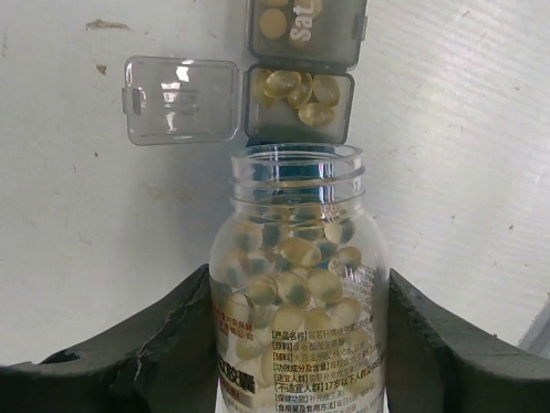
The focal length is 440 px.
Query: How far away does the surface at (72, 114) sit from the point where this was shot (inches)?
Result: About 7.2 in
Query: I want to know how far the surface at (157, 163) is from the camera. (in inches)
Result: About 7.5 in
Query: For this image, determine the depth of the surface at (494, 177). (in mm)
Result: About 186 mm
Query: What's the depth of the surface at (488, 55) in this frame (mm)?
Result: About 168 mm
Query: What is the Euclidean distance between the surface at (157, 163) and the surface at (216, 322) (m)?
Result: About 0.094 m
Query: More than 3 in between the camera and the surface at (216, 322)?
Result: Yes
